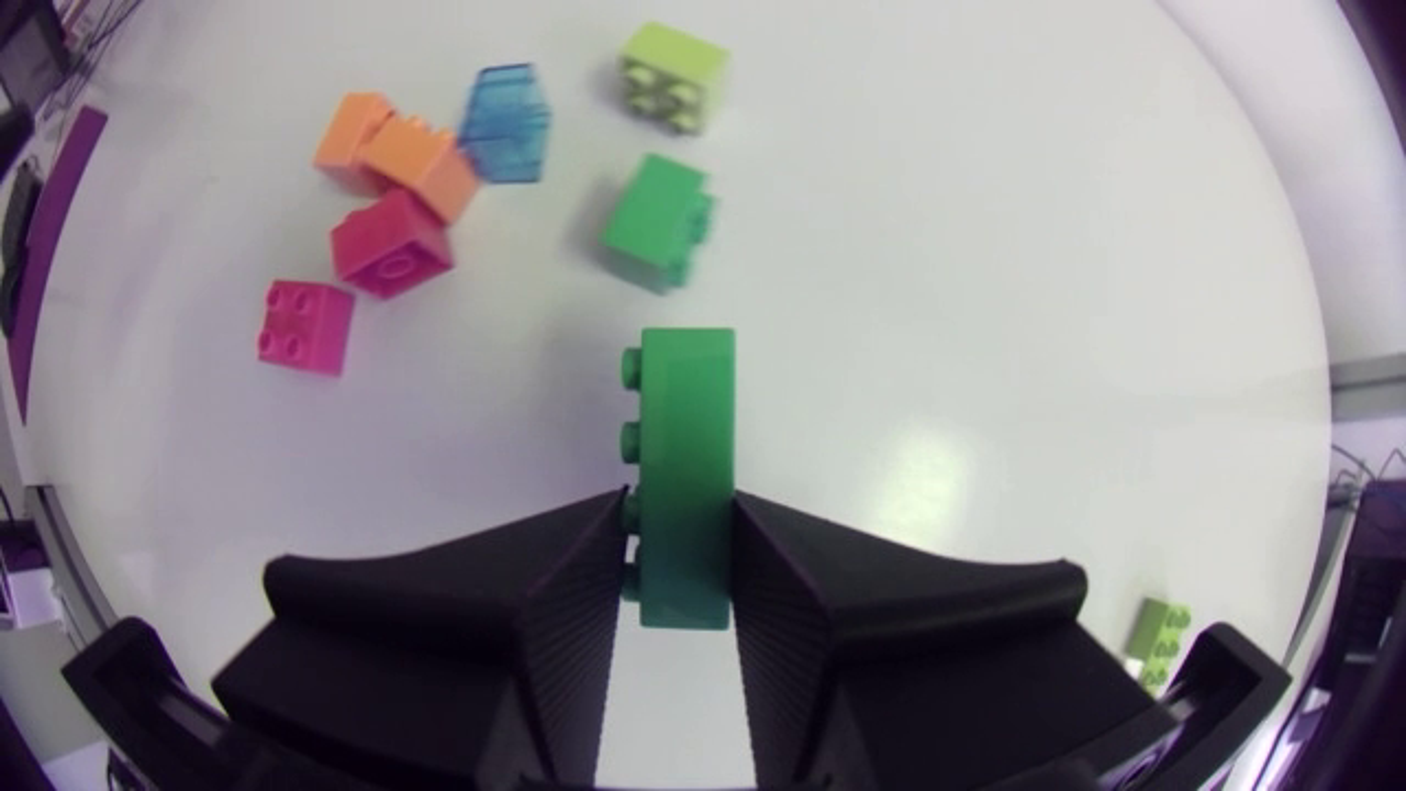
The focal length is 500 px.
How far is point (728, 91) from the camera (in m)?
0.168
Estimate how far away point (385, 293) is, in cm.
15.0
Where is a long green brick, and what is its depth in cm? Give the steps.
Pixel: (686, 418)
Opposite edges: (640, 478), (734, 478)
Size in the image = 734 − 640 = 94 px
Actual size ≈ 1.9 cm
Distance = focal length × actual size ÷ size in the image = 500 × 1.9 ÷ 94 = 10.1 cm
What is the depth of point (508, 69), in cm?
13.4
